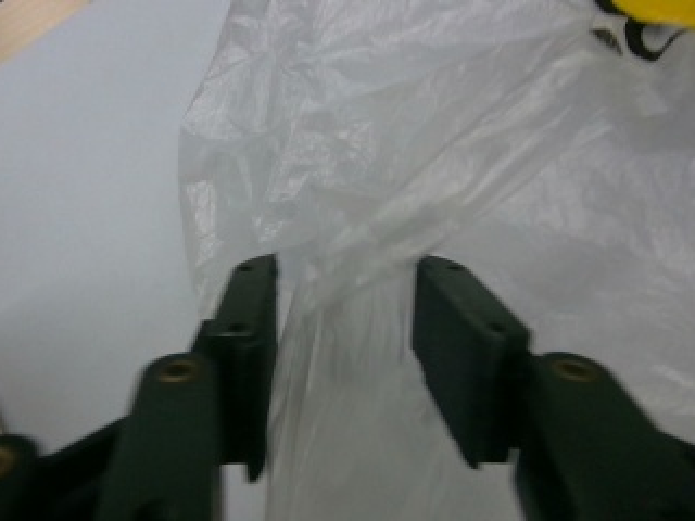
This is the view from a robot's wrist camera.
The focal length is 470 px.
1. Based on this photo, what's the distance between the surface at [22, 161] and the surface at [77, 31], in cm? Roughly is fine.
9
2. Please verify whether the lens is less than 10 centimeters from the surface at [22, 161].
no
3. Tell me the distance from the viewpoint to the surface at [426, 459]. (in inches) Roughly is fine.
6
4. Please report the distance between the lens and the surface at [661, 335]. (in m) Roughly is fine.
0.15
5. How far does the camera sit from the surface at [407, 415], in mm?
152
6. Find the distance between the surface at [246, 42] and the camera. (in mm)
225
